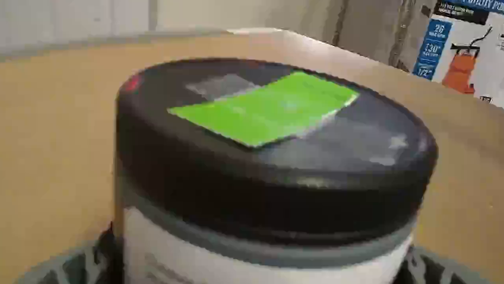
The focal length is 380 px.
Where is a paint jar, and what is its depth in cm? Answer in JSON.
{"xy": [263, 254], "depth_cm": 6.6}
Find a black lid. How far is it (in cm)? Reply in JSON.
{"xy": [344, 183], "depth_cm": 6.3}
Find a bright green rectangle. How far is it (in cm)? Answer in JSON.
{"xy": [288, 107], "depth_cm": 8.4}
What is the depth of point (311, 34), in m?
1.148
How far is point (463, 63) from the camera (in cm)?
73.1
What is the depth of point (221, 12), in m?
1.120
